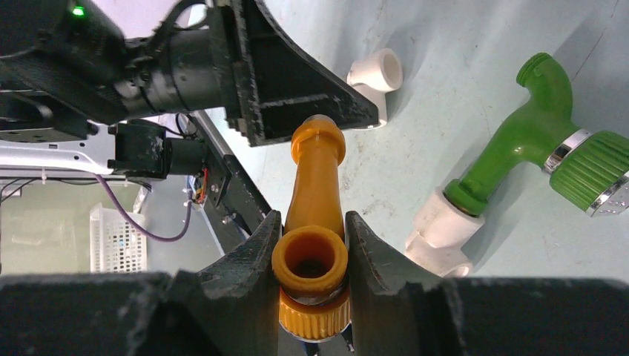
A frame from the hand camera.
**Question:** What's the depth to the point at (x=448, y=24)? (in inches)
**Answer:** 9.4 inches

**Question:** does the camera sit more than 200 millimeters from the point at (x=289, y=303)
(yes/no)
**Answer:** No

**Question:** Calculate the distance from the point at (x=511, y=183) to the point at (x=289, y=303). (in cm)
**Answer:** 17.1 centimeters

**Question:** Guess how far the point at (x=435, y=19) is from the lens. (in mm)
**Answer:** 246 millimeters

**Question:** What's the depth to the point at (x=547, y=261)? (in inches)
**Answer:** 7.4 inches

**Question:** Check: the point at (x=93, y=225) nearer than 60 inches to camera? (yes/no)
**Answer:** Yes

